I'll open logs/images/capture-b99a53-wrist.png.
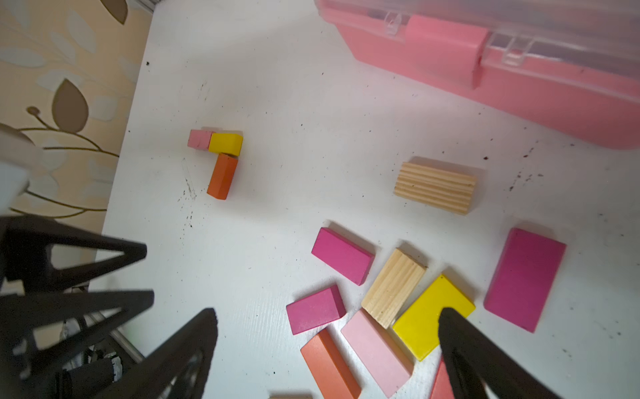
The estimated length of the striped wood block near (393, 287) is 6.1 centimeters.
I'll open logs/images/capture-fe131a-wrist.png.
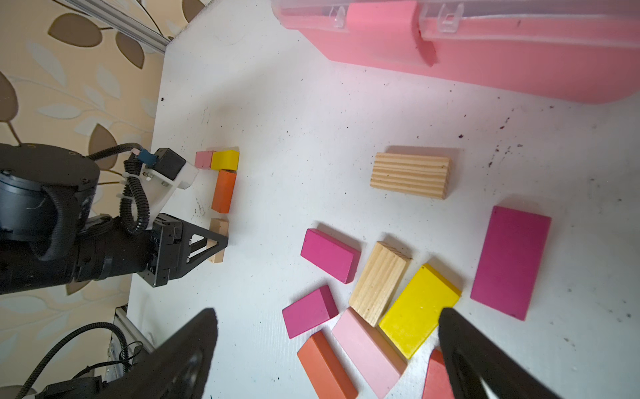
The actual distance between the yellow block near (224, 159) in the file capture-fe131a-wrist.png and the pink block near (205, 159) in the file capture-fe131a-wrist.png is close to 6.2 centimeters.
